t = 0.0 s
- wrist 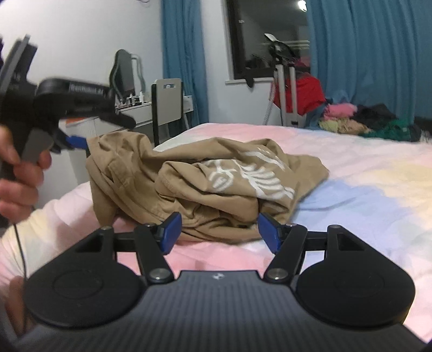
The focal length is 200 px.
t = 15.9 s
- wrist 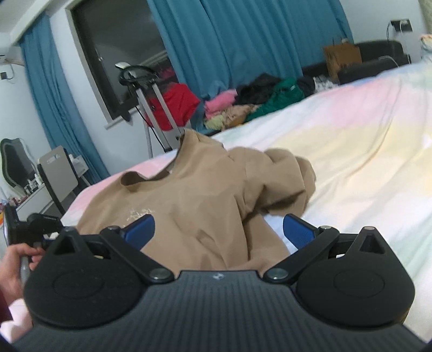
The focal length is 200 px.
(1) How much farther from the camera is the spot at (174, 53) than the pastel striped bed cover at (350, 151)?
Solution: about 39.6 inches
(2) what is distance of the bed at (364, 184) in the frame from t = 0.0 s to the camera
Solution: about 12.4 inches
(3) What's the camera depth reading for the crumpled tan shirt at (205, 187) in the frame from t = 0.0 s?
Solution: about 8.6 inches
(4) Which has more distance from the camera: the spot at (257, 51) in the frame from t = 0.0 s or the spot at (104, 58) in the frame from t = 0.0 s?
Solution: the spot at (257, 51) in the frame from t = 0.0 s
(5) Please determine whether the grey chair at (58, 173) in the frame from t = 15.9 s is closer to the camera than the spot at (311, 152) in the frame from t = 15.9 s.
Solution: nope
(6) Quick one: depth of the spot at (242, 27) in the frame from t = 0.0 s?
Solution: about 64.2 inches
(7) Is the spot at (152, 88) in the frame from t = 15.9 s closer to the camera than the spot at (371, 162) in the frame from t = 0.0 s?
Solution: nope
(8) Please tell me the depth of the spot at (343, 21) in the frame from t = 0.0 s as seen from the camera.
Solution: about 40.1 inches
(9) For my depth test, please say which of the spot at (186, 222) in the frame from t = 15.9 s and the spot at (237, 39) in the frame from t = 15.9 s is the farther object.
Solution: the spot at (237, 39) in the frame from t = 15.9 s
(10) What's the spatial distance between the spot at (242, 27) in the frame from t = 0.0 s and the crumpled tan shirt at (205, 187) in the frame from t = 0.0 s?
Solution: about 79.2 inches
